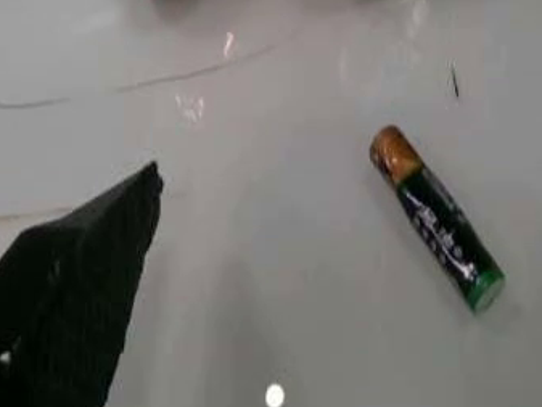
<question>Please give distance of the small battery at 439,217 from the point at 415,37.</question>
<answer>~6.1 cm.</answer>
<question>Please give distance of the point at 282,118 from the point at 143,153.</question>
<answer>~4.5 cm.</answer>
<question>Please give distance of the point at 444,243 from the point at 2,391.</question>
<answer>~9.7 cm.</answer>
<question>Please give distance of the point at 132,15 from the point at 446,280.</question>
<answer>~13.9 cm.</answer>
